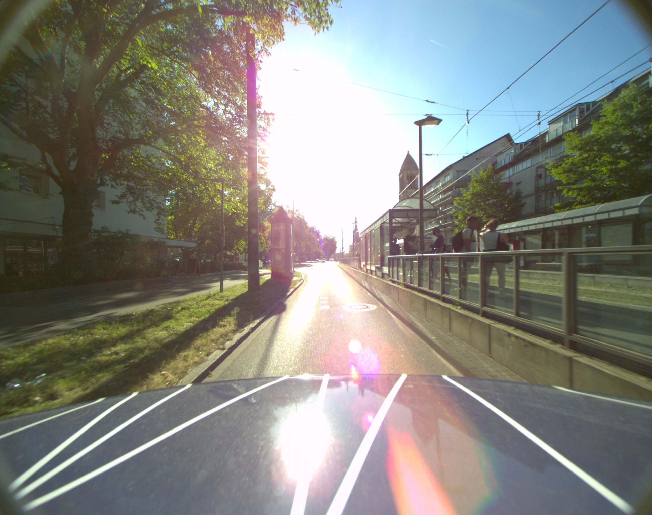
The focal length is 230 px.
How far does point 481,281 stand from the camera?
3.28 m

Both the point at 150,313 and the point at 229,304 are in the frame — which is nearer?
the point at 150,313

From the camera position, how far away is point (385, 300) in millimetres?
7680

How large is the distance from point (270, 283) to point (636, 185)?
83.9 ft

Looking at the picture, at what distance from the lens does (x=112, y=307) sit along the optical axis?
6742 millimetres

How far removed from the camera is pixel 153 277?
11.6 metres

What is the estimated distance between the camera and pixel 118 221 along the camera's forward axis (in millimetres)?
17144

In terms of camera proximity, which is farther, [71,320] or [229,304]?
[229,304]

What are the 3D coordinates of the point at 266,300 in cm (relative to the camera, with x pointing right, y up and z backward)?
(-231, -154, -871)

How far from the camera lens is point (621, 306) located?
5.64 metres

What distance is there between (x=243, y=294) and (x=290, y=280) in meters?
6.53

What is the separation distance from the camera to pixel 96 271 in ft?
28.7

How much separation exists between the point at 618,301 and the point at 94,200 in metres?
17.6

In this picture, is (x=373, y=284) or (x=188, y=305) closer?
(x=188, y=305)

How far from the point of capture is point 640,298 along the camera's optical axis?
6.58m

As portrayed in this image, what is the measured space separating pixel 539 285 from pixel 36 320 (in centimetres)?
1648

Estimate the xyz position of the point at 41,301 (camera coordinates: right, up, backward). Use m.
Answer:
(-8.57, -1.25, -6.88)

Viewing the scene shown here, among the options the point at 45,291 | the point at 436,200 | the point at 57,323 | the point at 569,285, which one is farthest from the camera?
the point at 436,200

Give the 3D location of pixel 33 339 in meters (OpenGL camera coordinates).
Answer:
(-5.32, -1.44, -4.15)

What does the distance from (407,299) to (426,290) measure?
3.05 feet

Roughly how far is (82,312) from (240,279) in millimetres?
10158

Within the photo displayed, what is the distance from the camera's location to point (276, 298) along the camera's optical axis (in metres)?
8.97

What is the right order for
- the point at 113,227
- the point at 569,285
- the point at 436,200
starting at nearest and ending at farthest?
1. the point at 569,285
2. the point at 113,227
3. the point at 436,200
